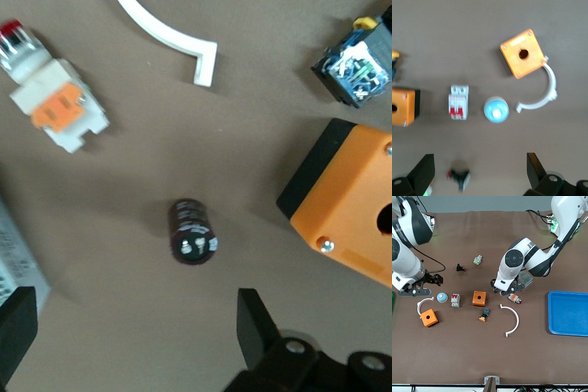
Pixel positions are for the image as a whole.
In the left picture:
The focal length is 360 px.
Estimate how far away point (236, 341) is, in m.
0.306
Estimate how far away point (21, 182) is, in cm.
25.9
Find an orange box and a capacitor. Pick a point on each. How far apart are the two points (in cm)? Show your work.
Orange box: pixel (366, 203), depth ≈ 20.0 cm
Capacitor: pixel (193, 232), depth ≈ 22.4 cm
Offset in the image plane ≈ 9.7 cm
Depth offset = 22.4 − 20.0 = 2.4 cm
Straight-line distance = √(offset in the image plane² + depth offset²) = √(9.7² + 2.4²) = 10.0 cm
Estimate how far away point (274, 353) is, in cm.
10.3
